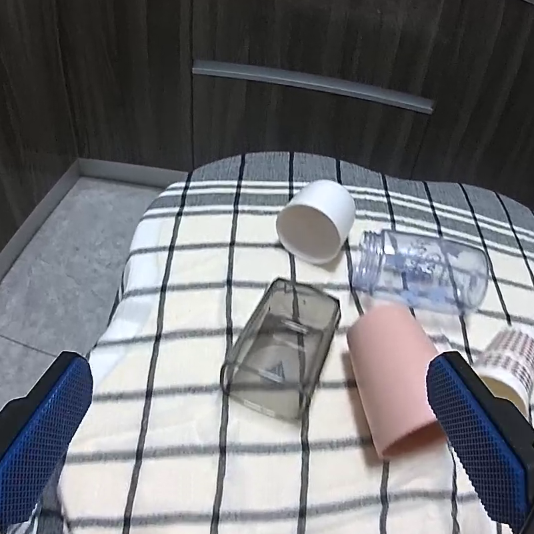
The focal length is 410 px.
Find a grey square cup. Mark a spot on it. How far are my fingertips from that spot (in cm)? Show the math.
Where the fingertips would meet: at (258, 346), depth ≈ 13.1 cm
Grey square cup: at (283, 347), depth ≈ 34.1 cm
Ahead = object depth − fingertip depth = 34.1 − 13.1 = 21.0 cm
Right of the fingertips ≈ 2.2 cm
Down from the fingertips ≈ 5.6 cm
Distance = √(ahead² + right² + down²) = √(21.0² + 2.2² + 5.6²) = 21.8 cm
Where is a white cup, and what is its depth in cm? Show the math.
Position in the image: (316, 221)
Opposite edges: (298, 257), (333, 181)
Size in pixels = √((333 − 298)² + (257 − 181)²) = 84 px
Real size ≈ 8.5 cm
Distance from the camera = focal length × real size ÷ size in pixels = 410 × 8.5 ÷ 84 = 41.5 cm
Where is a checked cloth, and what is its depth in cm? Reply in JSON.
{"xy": [237, 507], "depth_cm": 24.2}
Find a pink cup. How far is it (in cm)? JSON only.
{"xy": [393, 380], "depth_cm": 26.2}
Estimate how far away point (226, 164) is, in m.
0.54
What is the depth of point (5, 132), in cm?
82.8
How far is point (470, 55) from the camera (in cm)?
78.5
